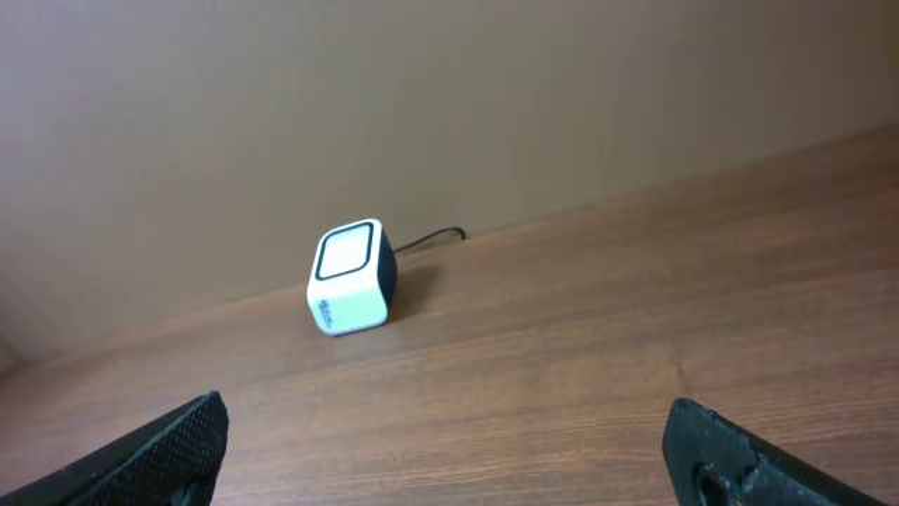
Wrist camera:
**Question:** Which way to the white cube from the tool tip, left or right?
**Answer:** left

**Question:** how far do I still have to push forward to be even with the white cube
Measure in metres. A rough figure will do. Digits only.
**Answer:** 0.37

